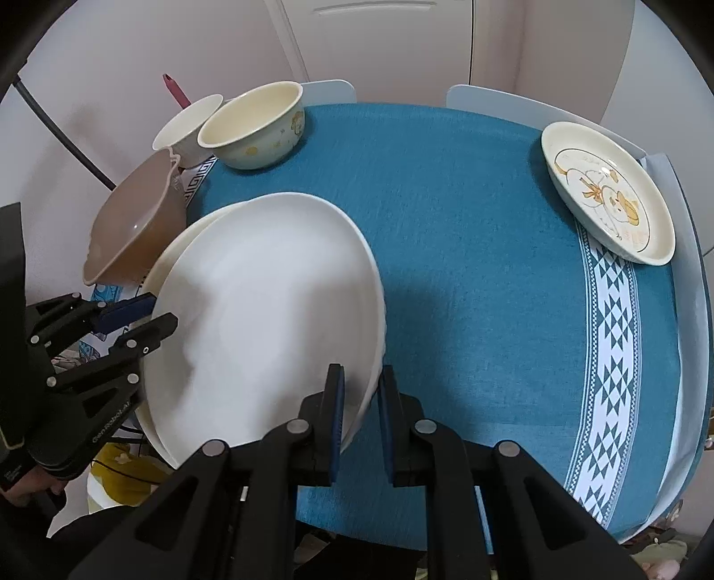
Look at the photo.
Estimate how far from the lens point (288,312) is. 6.2 inches
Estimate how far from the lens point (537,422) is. 5.0 inches
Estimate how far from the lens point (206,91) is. 22.9 inches
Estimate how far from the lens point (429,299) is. 6.5 inches
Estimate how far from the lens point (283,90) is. 8.3 inches
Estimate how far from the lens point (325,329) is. 5.7 inches
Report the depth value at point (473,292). 6.4 inches
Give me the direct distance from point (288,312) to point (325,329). 1.1 inches
